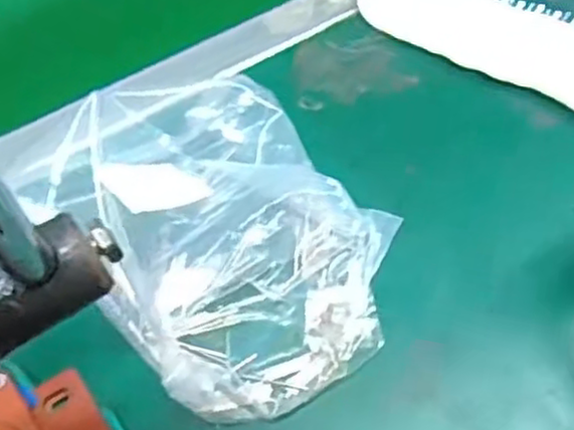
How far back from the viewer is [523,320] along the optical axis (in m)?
0.44

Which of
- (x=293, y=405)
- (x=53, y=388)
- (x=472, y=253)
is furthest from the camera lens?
(x=472, y=253)

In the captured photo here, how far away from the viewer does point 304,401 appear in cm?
41.2

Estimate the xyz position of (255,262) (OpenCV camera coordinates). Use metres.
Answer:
(-0.019, 0.030, 0.460)

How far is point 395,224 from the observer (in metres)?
0.45

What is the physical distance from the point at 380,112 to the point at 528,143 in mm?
106

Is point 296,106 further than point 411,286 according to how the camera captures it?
Yes

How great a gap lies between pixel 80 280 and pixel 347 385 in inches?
9.70

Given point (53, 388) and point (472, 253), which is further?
point (472, 253)

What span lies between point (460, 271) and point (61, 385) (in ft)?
0.80

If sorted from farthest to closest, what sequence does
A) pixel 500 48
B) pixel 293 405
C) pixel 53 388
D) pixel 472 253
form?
1. pixel 500 48
2. pixel 472 253
3. pixel 293 405
4. pixel 53 388

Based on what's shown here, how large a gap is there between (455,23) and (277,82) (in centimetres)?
13.7

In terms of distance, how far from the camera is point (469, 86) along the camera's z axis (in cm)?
52.0

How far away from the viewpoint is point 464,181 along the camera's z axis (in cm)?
48.7

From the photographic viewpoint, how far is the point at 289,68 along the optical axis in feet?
1.77

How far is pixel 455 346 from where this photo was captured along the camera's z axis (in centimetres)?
43.0

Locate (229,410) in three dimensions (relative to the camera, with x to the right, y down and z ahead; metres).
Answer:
(-0.032, 0.110, 0.410)

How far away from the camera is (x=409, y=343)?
432 millimetres

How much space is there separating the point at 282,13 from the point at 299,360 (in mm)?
292

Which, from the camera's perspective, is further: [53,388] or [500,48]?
[500,48]

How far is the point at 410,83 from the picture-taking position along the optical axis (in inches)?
20.89

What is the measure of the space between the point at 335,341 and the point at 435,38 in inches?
9.65

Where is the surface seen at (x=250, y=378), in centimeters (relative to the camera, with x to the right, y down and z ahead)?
(-2.1, 9.5, 42.3)
